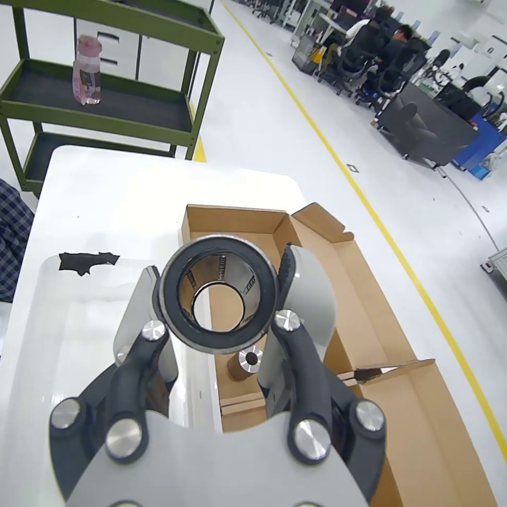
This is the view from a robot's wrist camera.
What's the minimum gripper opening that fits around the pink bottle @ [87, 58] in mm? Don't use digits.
Eighty-eight millimetres.

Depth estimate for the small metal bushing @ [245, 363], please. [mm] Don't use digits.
Three hundred thirty-six millimetres.

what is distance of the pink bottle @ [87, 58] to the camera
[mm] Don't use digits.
Eight hundred forty-five millimetres.

